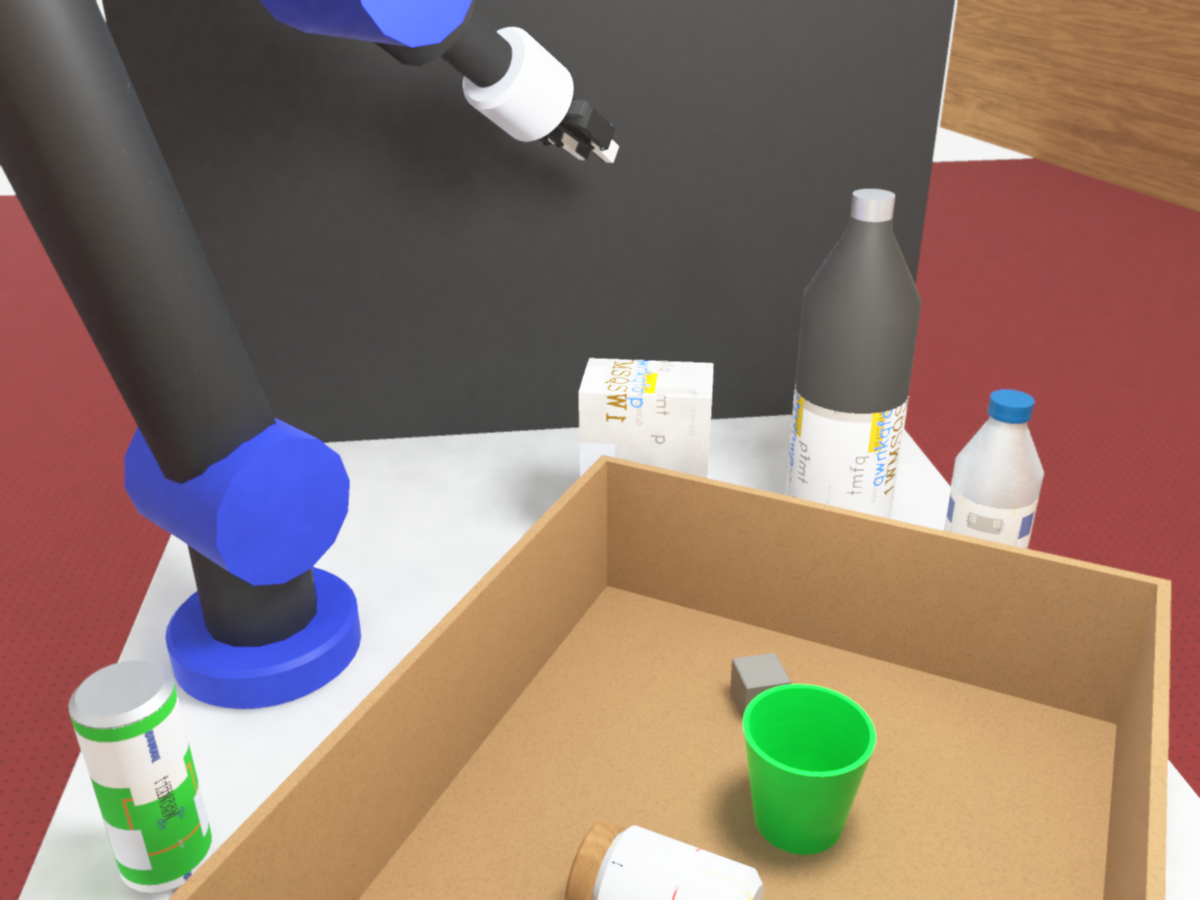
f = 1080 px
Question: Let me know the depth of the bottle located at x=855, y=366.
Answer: The camera is 80.3 cm from the bottle located at x=855, y=366.

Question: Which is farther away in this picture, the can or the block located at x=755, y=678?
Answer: The block is further.

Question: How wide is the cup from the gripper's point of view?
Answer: Approximately 6.6 cm.

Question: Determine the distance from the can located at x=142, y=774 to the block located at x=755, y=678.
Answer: Best guess: 38.5 cm.

